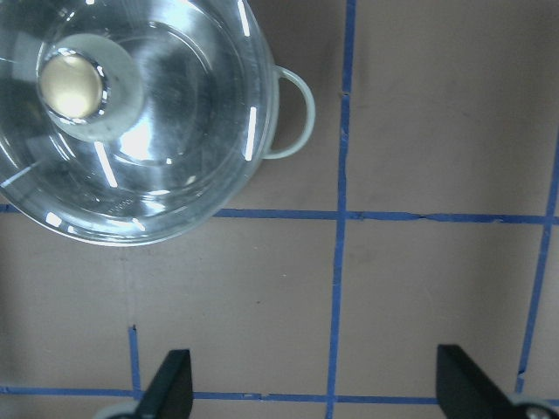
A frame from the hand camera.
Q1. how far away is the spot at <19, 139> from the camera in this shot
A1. 12.9 in

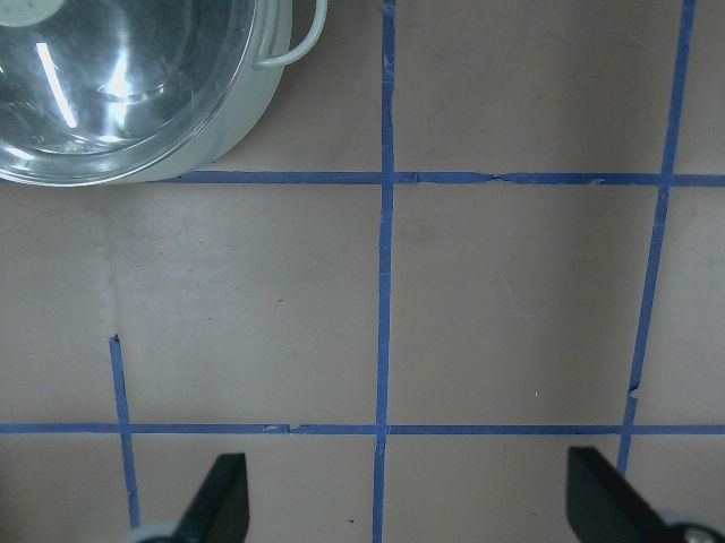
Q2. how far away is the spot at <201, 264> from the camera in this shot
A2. 18.3 in

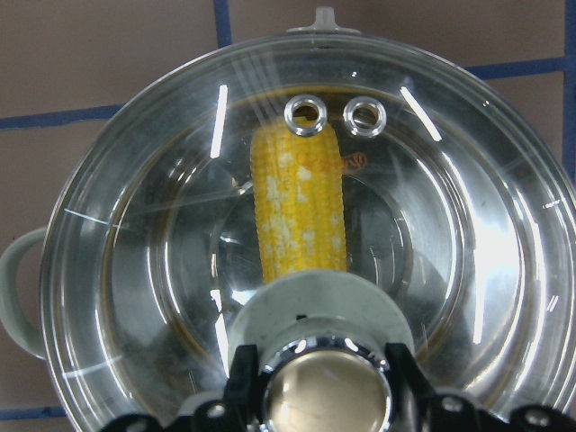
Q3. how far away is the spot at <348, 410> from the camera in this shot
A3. 4.9 in

